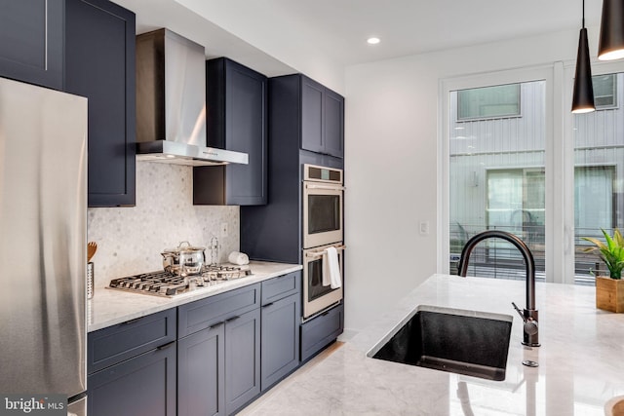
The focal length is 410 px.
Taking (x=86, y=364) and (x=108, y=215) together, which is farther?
(x=108, y=215)

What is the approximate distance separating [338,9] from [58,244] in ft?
7.79

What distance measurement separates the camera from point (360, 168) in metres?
4.00

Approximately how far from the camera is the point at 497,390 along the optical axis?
3.21ft

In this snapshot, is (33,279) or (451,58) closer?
(33,279)

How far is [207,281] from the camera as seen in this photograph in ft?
7.92

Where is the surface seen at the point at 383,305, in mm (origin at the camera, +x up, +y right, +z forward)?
(-930, 684, 3902)

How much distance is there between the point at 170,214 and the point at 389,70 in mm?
2419

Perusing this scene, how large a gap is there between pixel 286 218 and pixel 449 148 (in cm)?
165

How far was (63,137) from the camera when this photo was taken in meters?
1.35

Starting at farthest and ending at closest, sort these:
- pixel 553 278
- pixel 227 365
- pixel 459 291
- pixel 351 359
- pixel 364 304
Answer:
pixel 364 304 > pixel 553 278 > pixel 227 365 > pixel 459 291 > pixel 351 359

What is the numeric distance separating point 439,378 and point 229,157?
195 cm

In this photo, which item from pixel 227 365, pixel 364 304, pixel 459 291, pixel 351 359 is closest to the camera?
pixel 351 359

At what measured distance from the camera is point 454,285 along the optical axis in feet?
7.21

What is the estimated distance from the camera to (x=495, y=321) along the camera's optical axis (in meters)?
1.58

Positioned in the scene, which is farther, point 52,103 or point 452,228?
point 452,228

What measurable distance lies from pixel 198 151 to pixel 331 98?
1.77m

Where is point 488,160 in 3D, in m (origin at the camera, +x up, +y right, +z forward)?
(0.42, 1.55, 3.58)

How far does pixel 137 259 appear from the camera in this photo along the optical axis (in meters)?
2.56

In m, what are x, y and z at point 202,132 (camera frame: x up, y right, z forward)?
(0.48, -0.70, 2.61)

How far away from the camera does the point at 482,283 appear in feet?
7.52

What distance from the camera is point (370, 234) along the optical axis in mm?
3953

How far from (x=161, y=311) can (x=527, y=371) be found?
62.3 inches
